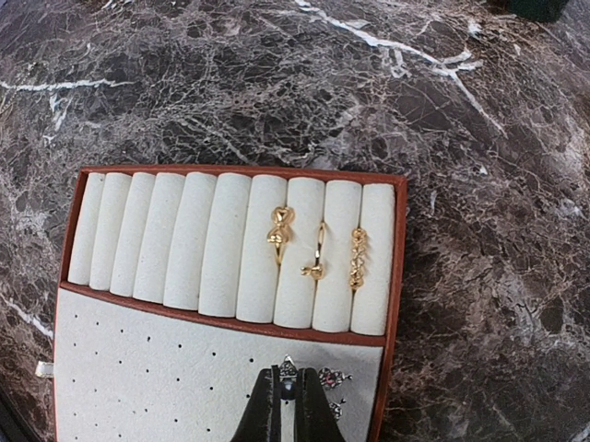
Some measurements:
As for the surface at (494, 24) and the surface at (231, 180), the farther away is the surface at (494, 24).
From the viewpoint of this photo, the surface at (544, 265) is 114 millimetres away.
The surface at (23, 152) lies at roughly 187 millimetres from the camera.
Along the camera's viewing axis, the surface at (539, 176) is 122 millimetres out.
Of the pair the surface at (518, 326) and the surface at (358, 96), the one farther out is the surface at (358, 96).
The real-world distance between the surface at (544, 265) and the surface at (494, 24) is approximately 150 millimetres.
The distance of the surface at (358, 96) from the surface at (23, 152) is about 248 millimetres.
